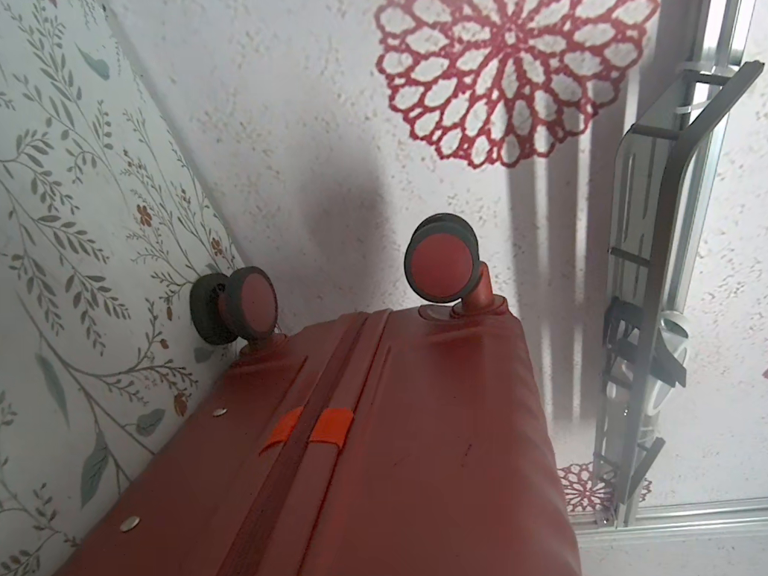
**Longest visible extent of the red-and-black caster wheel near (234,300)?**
6.7 centimetres.

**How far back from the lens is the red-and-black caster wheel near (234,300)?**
37.7 centimetres.

